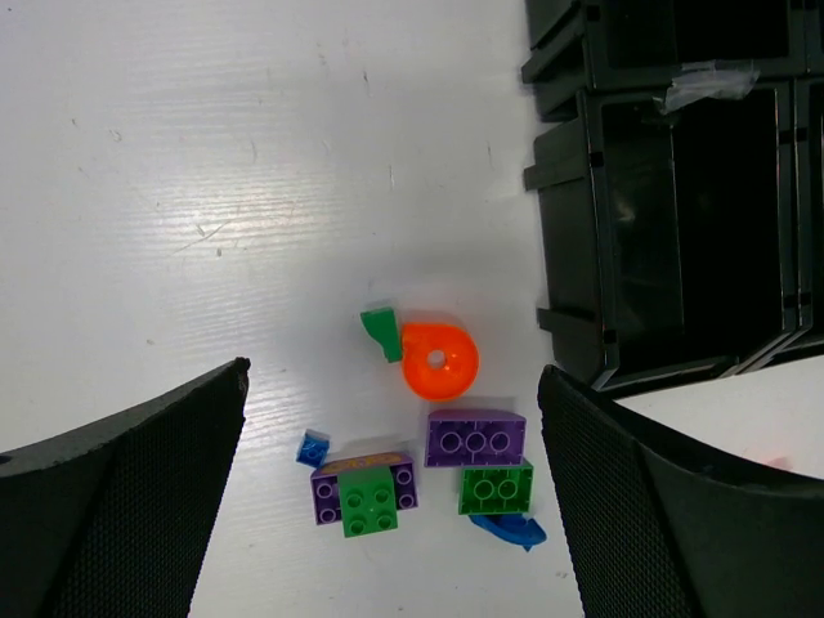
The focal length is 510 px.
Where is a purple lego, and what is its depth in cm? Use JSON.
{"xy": [465, 437], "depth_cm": 31.0}
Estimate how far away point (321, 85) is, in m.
0.29
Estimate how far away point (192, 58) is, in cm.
27.4
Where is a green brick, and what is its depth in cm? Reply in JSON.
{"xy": [367, 489], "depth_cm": 28.4}
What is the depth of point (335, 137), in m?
0.29
